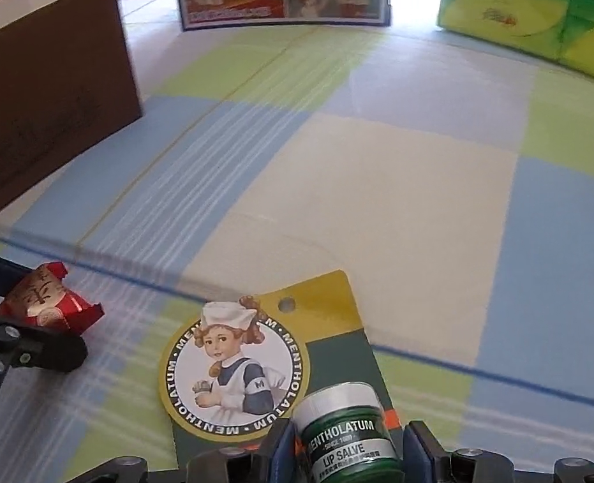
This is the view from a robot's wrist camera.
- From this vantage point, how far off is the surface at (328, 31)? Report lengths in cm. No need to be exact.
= 46
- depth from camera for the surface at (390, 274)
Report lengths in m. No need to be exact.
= 0.23
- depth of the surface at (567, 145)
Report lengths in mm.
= 302
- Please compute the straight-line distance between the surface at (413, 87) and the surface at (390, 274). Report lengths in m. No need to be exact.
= 0.20
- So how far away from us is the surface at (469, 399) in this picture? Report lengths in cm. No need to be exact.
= 18
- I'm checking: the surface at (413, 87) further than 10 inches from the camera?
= yes
